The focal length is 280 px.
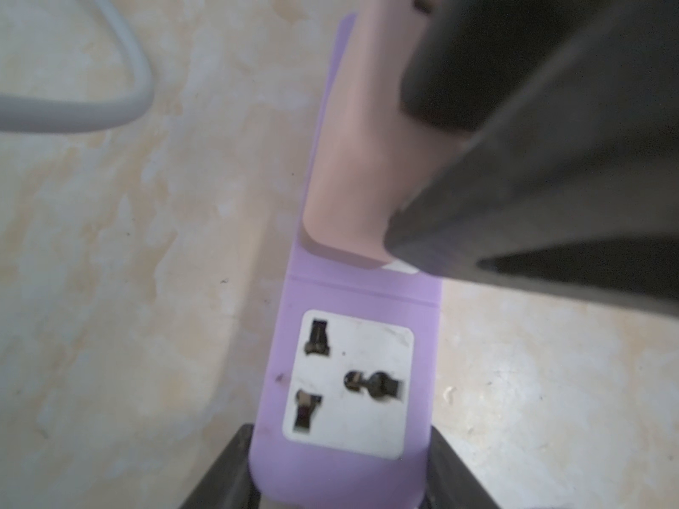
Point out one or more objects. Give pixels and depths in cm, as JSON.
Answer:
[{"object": "table", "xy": [65, 287], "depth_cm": 9.8}, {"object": "strip", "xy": [357, 291], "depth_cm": 7.8}]

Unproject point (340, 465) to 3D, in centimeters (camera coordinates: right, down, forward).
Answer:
(0.0, 4.7, 6.7)

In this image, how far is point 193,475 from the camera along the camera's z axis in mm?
89

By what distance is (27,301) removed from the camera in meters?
0.095

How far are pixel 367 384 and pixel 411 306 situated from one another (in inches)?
0.89

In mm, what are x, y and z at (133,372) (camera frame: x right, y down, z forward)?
(-72, 38, 94)

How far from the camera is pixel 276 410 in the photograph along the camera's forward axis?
0.069 metres

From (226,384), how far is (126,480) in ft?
0.132

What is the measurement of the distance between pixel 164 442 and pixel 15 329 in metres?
0.065

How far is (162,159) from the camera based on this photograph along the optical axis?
0.373ft

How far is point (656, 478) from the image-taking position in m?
0.108

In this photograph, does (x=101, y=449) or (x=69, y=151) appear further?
(x=69, y=151)

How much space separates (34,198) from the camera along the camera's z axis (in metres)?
0.104

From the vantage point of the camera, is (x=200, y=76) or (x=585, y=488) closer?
(x=585, y=488)

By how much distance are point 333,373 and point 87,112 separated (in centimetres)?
13.4

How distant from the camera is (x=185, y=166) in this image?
0.114 metres

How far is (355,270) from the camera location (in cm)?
7.9

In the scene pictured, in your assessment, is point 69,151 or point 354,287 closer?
point 354,287
